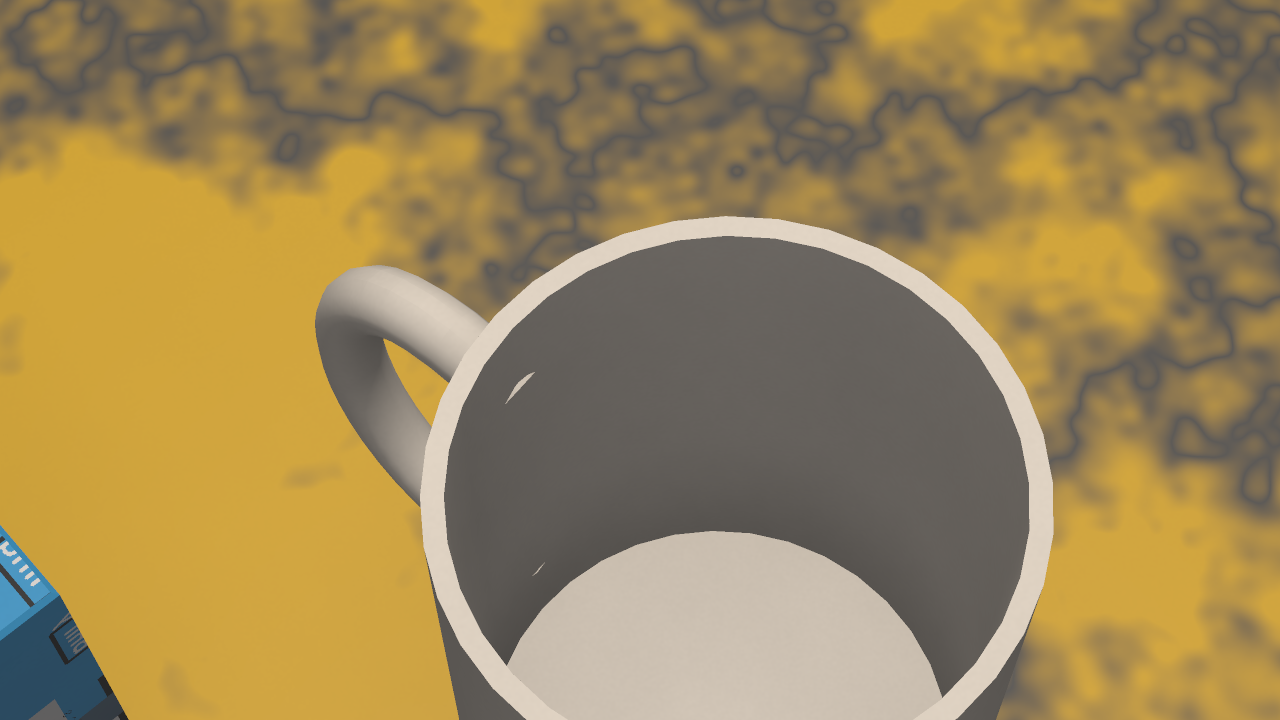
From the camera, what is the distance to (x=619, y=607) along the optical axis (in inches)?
16.64

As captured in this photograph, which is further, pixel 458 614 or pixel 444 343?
pixel 444 343

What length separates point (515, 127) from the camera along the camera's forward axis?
0.470m

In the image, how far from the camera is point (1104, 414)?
443 millimetres

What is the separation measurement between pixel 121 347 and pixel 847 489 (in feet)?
0.440

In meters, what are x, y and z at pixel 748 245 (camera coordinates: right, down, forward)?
(0.014, -0.015, 0.343)

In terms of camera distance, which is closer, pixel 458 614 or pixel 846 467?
pixel 458 614

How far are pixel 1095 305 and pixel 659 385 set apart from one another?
10.8 cm

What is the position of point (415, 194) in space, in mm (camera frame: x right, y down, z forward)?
(-40, -30, 463)

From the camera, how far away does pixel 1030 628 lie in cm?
42.5

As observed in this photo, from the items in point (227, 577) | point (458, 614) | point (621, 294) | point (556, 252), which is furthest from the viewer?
point (556, 252)

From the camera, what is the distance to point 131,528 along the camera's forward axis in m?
0.434

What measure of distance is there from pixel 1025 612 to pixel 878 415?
62 mm

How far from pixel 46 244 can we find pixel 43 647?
0.385 ft

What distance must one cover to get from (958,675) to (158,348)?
0.152m

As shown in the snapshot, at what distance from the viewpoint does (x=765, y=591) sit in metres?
0.424

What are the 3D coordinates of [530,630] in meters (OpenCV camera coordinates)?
(-0.018, 0.044, 0.421)

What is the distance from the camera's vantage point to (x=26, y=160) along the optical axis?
1.532 ft

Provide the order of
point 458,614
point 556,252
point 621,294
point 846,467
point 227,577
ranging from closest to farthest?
point 458,614 < point 621,294 < point 846,467 < point 227,577 < point 556,252

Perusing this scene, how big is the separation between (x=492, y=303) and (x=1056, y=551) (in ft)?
0.350

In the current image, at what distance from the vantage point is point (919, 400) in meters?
0.359

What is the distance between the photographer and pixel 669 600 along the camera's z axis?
1.389 ft

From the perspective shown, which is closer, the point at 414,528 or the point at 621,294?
the point at 621,294
